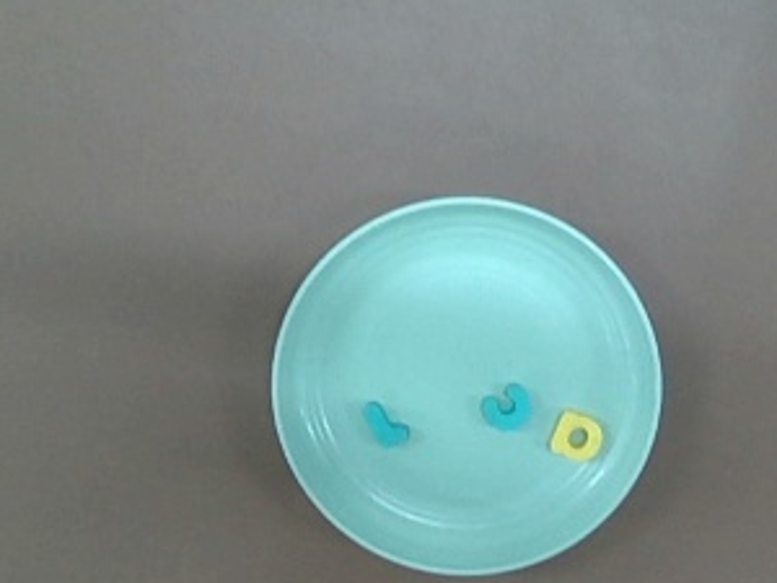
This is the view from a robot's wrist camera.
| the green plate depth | 52 centimetres |
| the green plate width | 20 centimetres |
